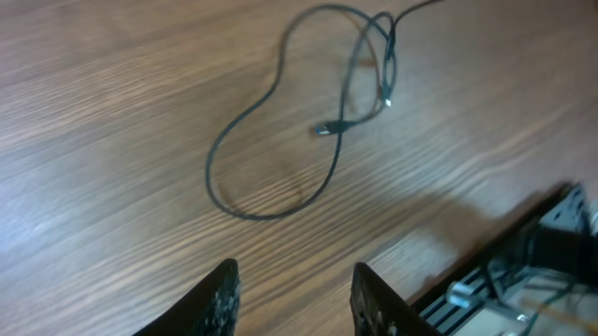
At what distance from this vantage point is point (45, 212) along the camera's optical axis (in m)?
0.260

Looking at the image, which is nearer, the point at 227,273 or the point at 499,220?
the point at 227,273

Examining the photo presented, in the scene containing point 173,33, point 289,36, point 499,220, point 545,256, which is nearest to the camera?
point 173,33

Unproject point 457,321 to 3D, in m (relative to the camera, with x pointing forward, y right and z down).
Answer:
(0.392, 0.206, 0.200)

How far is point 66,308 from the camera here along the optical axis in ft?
0.870

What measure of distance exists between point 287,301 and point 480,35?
444 millimetres

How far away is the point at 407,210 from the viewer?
1.271 ft

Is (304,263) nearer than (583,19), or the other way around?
(304,263)

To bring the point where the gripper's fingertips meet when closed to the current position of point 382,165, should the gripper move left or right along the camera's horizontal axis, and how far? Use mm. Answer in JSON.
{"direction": "right", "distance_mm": 103}

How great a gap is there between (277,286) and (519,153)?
0.408 metres

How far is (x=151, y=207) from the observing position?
288mm

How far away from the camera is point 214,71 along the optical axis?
30.7 centimetres

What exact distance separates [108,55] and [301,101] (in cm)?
19.0

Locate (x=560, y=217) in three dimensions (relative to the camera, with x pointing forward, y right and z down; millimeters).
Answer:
(452, 392, 73)

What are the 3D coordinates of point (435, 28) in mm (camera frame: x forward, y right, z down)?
(402, 182, -188)

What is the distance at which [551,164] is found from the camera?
1.583ft

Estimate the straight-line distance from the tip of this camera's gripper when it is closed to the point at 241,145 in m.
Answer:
0.236

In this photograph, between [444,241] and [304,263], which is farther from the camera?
[444,241]

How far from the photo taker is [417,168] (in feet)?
1.287

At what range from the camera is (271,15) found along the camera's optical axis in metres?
0.326

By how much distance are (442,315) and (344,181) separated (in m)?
0.218

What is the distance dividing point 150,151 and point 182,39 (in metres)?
0.114

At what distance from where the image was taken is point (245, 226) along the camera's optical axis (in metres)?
0.318

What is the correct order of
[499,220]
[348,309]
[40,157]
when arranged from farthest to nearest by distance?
[499,220] → [348,309] → [40,157]

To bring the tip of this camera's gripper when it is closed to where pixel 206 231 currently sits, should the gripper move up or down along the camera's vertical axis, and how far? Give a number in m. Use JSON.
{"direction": "down", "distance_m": 0.029}

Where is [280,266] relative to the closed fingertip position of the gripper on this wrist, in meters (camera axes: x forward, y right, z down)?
(0.236, -0.020, 0.073)

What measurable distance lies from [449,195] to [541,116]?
0.730ft
